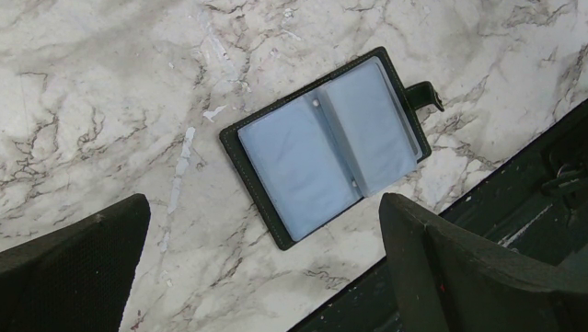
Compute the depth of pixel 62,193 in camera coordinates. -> 257 mm
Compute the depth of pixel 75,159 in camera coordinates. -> 259 mm
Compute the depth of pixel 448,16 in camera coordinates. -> 356 mm
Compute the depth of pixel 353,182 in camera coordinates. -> 322 mm
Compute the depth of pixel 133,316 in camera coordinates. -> 277 mm
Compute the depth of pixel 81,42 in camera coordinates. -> 257 mm
